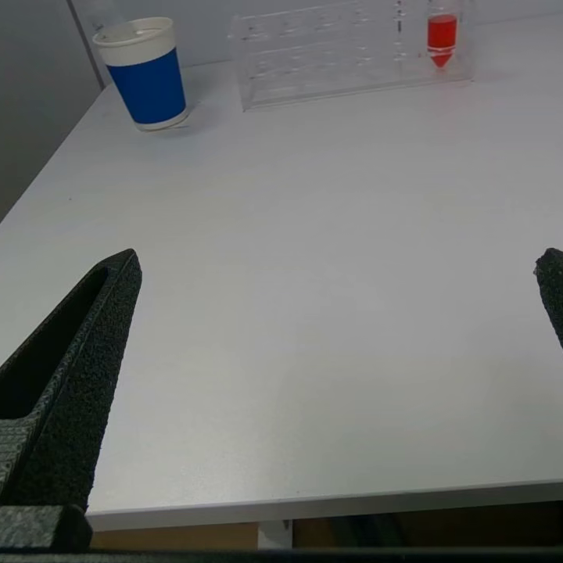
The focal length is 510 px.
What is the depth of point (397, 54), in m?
0.541
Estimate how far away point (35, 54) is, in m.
0.706
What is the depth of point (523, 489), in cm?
20.8
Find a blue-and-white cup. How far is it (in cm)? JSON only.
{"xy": [136, 44], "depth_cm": 46.7}
